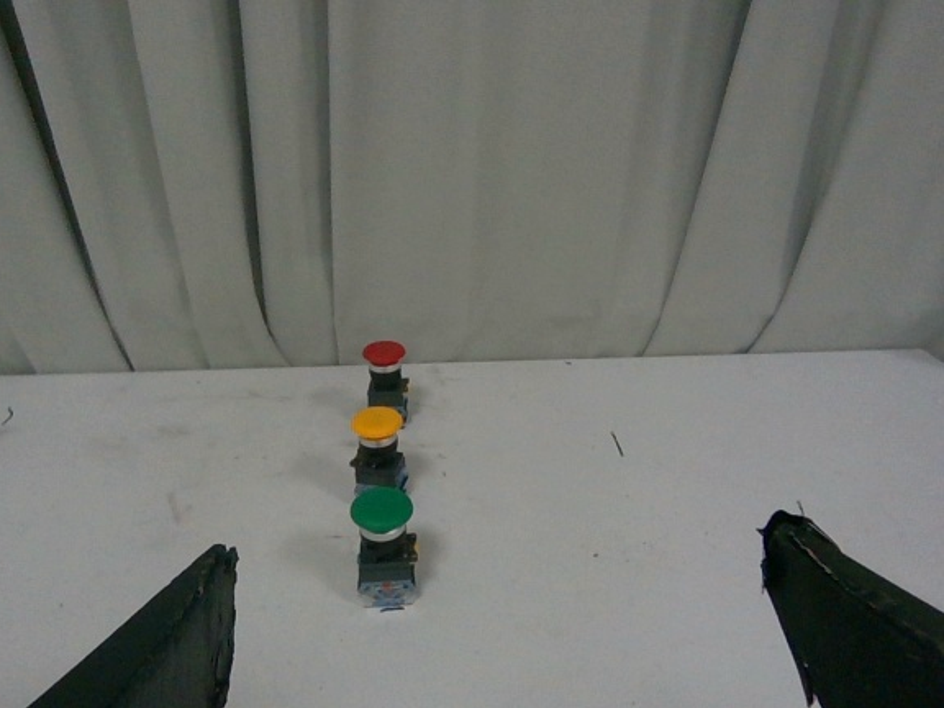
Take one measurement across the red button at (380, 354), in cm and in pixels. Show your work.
Real size ≈ 3.6 cm
Endpoints: (363, 354), (403, 354)
Apparent size = 403 - 363 = 40 px
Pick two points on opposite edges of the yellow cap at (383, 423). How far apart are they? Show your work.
Real size ≈ 3.8 cm
Endpoints: (351, 423), (402, 423)
Apparent size = 402 - 351 = 51 px
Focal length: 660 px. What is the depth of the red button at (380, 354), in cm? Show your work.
Distance = focal length * real size / apparent size = 660 * 3.6 / 40 = 59.4 cm
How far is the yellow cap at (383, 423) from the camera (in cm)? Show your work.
Distance = focal length * real size / apparent size = 660 * 3.8 / 51 = 49.2 cm
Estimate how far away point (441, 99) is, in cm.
55.1
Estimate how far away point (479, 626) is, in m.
0.415
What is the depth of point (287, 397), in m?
0.671
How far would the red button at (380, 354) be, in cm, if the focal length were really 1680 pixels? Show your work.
Distance = focal length * real size / apparent size = 1680 * 3.6 / 40 = 151.2 cm
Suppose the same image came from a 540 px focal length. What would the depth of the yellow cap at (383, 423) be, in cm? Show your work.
Distance = focal length * real size / apparent size = 540 * 3.8 / 51 = 40.2 cm
